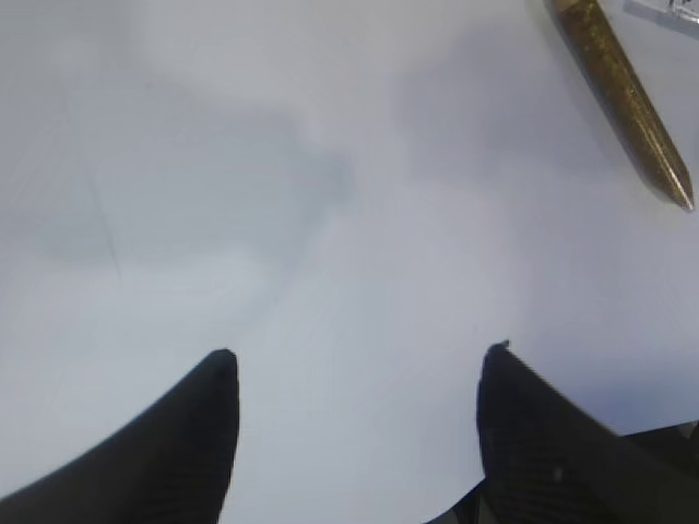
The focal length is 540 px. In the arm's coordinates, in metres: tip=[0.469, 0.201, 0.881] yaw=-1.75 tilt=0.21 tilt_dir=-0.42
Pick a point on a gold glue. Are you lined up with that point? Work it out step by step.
Gold glue: pixel (623, 98)
Where the gripper would land: (342, 274)
Gap right in the image ≈ 0.112 m
Gap up in the image ≈ 0.075 m
Image right, in the arm's axes = (cos(yaw), sin(yaw)) = (cos(-1.75), sin(-1.75)) = (-0.178, -0.984)
Image up, in the arm's axes = (-sin(yaw), cos(yaw)) = (0.984, -0.178)
Move = gap right * image right + gap up * image up = 0.112 * (-0.178, -0.984) + 0.075 * (0.984, -0.178) = (0.054, -0.124) m
Goal = tip + move = (0.469, 0.201) + (0.054, -0.124) = (0.523, 0.077) m
Distance to move = sqrt(0.054^2 + (-0.124)^2) = 0.135 m
Lined up (within 0.02 m)? 0.135 >= 0.02, so no
